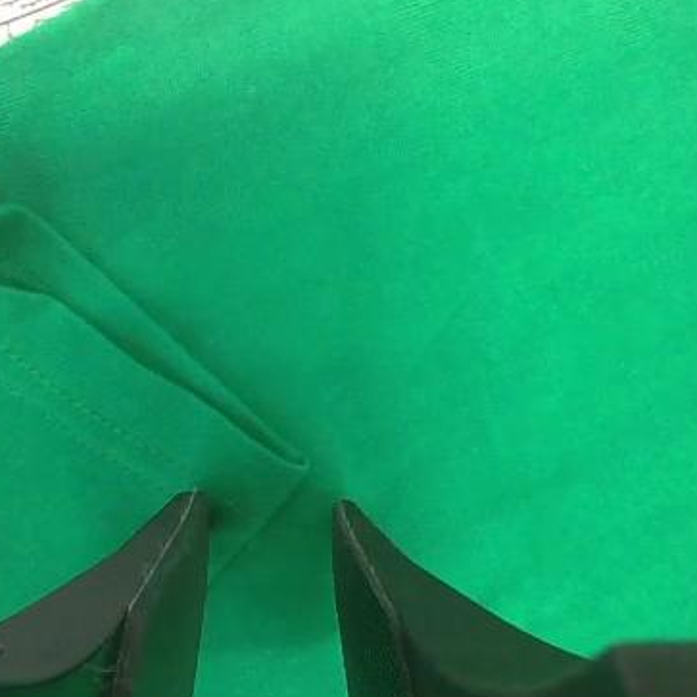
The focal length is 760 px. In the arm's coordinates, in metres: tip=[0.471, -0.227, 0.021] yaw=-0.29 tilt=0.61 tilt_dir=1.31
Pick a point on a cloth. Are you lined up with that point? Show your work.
Cloth: at (502, 252)
Where the gripper would land if it went straight down: (264, 514)
Error right in the image ≈ 0.042 m
Error up in the image ≈ 0.050 m
Image right, in the arm's axes = (cos(yaw), sin(yaw)) = (cos(-0.29), sin(-0.29)) = (0.958, -0.286)
Image up, in the arm's axes = (-sin(yaw), cos(yaw)) = (0.286, 0.958)
Move = error right · image right + error up · image up = 0.042 · (0.958, -0.286) + 0.050 · (0.286, 0.958) = (0.055, 0.036) m
New position = tip + move = (0.471, -0.227) + (0.055, 0.036) = (0.526, -0.191) m
Distance to move = √(0.055² + 0.036²) = 0.066 m
Lined up (within 0.02 m)? 0.066 ≥ 0.02, so no
